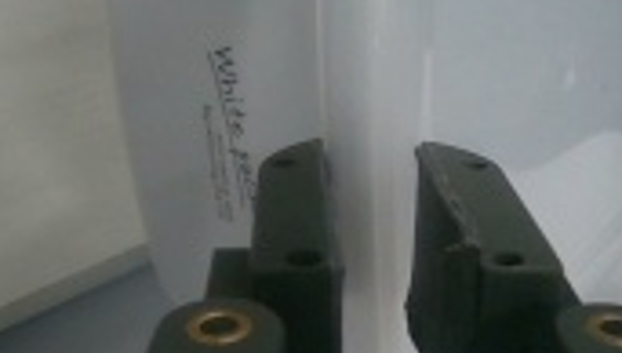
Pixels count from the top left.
Operator: Need depth of pixel x=227, y=107 from the camera. [cm] Tell me briefly.
Robot: 12.8 cm or so.
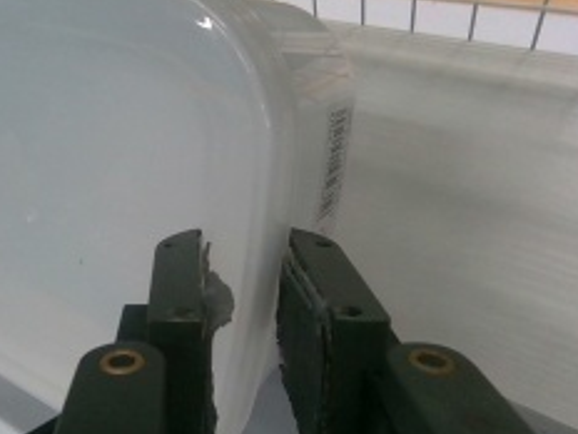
Operator: Need depth of the dish near x=68, y=158 from the camera. [cm] Tell me briefly.
Robot: 12.2 cm or so.
